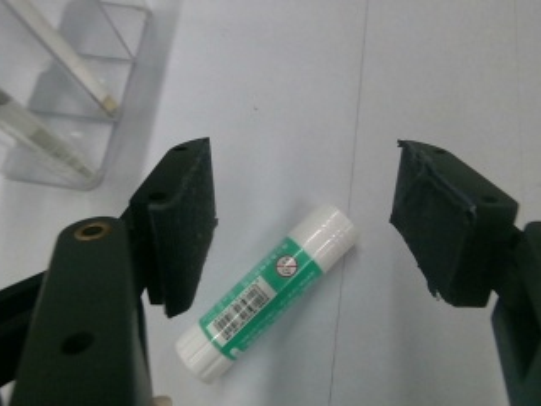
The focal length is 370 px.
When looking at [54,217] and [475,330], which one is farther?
[54,217]

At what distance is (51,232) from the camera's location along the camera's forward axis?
20.2 centimetres

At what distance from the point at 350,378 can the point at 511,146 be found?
15.3cm

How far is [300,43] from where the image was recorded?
0.226 m

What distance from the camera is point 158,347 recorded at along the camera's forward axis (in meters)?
0.182

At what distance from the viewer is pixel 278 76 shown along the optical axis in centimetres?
22.0

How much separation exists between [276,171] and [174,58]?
9.8cm

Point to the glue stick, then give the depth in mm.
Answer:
(264,293), 162 mm

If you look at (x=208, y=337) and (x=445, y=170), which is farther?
(x=208, y=337)

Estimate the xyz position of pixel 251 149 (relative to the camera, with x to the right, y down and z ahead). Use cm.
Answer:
(-1.1, -3.0, 20.8)

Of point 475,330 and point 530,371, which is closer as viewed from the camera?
point 530,371

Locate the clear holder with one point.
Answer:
(32, 93)

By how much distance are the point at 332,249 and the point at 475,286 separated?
0.086 m

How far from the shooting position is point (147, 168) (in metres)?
0.209

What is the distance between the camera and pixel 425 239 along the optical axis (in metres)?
0.096

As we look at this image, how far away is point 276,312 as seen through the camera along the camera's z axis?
164 mm

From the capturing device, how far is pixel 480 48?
0.717 feet

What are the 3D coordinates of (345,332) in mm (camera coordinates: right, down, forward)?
(37, 64, 179)
